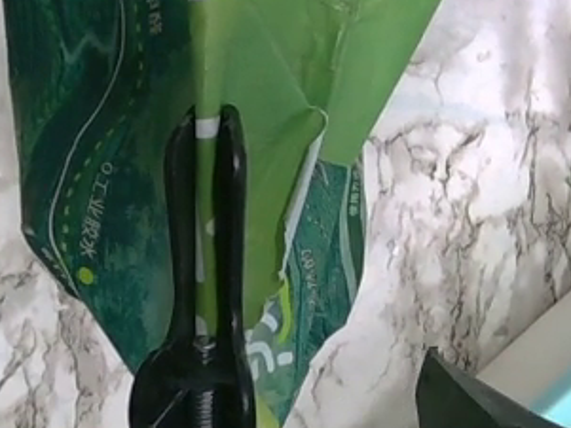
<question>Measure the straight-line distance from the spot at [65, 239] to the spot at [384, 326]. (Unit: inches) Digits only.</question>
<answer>7.2</answer>
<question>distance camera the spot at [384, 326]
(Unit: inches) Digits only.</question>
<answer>13.4</answer>
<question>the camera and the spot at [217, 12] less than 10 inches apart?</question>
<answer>yes</answer>
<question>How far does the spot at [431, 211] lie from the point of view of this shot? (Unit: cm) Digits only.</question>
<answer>34.0</answer>
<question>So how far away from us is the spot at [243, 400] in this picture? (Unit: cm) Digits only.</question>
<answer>13.7</answer>
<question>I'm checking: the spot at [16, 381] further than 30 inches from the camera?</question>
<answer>no</answer>
